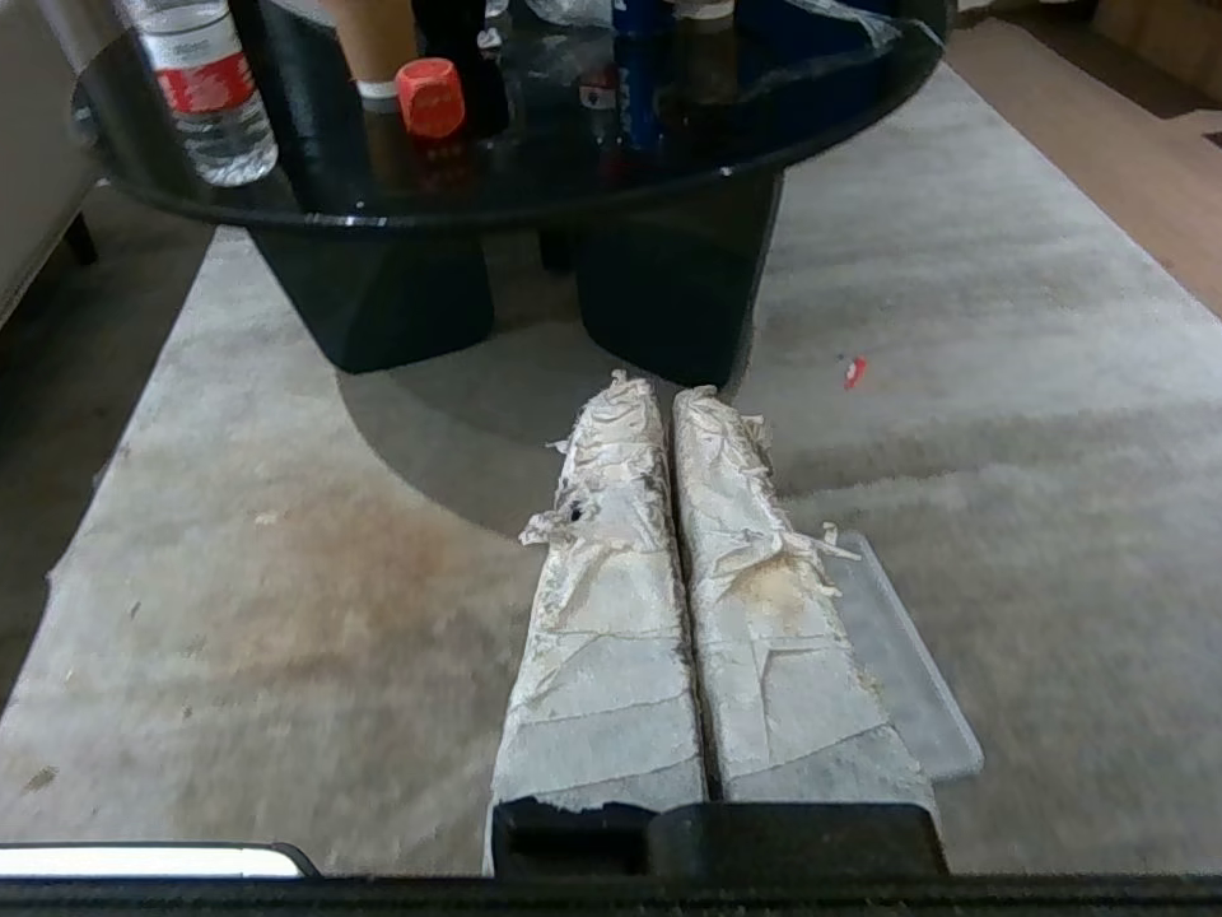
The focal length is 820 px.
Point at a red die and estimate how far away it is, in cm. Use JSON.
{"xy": [429, 97], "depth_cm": 67.9}
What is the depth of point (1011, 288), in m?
1.216
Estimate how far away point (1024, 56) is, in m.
1.821
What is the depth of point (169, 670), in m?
0.864
